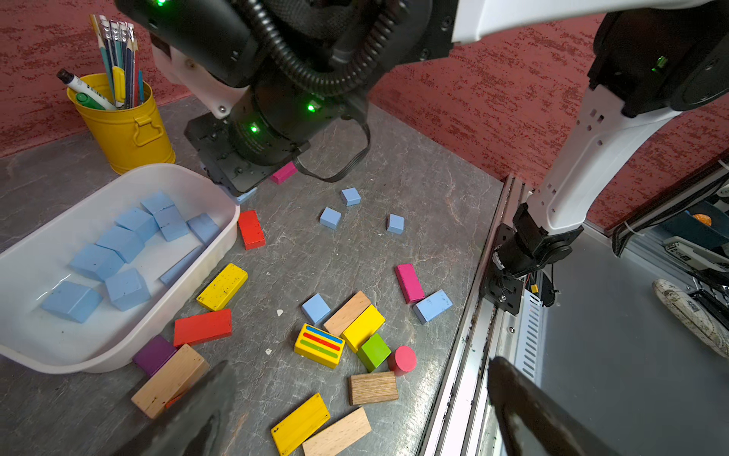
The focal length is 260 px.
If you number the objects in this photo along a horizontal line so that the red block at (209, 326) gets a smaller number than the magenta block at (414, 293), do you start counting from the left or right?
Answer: left
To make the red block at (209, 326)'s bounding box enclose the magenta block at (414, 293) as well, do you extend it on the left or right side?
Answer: right
